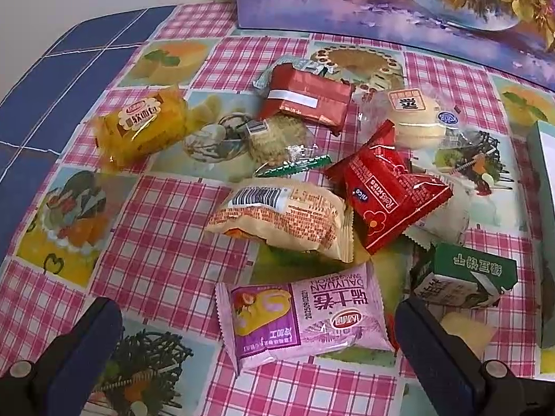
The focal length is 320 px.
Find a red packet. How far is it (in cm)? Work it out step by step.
Location: (311, 97)
Opposite edges: (268, 89), (347, 109)
Apparent size = √((347 − 268)² + (109 − 89)²) = 81 px
Physical size ≈ 7.1 cm
Distance from the camera = focal length × physical size / apparent size = 320 × 7.1 / 81 = 28.0 cm
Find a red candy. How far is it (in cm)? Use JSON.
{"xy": [389, 196], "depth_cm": 20.6}
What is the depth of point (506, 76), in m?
0.31
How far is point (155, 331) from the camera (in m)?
0.21
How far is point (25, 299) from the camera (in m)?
0.24
